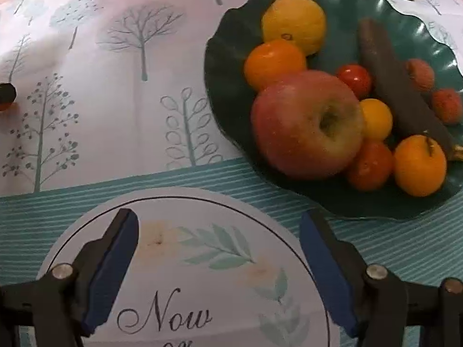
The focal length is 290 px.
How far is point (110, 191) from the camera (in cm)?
19.4
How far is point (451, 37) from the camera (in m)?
0.261
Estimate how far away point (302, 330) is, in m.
0.140
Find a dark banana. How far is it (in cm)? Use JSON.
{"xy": [413, 117], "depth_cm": 17.1}
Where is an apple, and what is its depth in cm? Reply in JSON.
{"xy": [308, 124], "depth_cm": 14.0}
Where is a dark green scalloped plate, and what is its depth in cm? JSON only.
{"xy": [240, 32], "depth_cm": 24.0}
